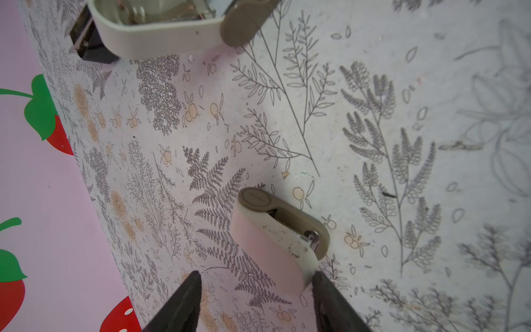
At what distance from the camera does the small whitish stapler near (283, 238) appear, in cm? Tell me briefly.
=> From the viewpoint of this photo, the small whitish stapler near (283, 238) is 10 cm away.
